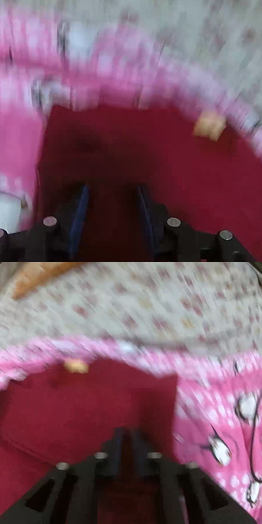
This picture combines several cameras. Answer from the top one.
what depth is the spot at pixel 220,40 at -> 24.6 cm.
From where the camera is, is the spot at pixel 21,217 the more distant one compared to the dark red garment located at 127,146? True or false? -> False.
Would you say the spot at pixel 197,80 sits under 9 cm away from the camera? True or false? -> False.
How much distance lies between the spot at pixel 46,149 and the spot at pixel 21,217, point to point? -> 6.0 cm.
